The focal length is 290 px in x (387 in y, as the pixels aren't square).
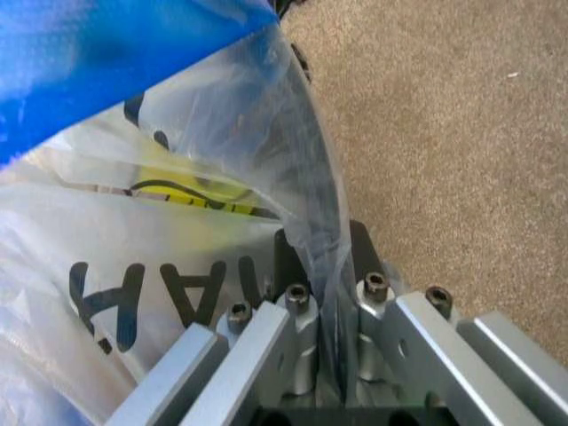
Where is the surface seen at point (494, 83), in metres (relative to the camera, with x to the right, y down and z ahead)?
(0.247, -0.114, 0.331)

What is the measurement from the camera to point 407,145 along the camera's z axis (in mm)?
370

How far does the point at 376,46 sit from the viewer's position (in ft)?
1.329

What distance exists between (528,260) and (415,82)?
0.201 metres

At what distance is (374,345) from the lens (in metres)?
0.091

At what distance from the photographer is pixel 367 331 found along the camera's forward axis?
0.302 ft

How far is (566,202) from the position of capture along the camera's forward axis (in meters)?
0.286

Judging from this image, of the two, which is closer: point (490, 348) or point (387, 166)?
point (490, 348)

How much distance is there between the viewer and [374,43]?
0.407 m

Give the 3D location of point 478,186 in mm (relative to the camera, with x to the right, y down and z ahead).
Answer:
(224, -24, 325)

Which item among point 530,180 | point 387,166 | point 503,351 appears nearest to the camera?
point 503,351

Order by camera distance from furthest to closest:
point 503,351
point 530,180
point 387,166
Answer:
point 387,166 → point 530,180 → point 503,351

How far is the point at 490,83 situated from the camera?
1.092 ft

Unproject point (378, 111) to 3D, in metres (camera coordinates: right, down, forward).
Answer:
(0.133, -0.106, 0.394)

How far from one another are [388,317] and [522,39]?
1.247 ft

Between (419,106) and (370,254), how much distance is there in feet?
1.057

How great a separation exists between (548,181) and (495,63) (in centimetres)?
11.6

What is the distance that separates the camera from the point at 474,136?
13.14 inches

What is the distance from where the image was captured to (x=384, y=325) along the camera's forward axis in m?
0.086

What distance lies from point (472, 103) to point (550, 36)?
0.085 metres

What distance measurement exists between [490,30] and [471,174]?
0.133 meters

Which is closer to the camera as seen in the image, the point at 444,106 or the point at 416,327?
the point at 416,327

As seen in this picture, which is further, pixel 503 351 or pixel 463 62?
pixel 463 62
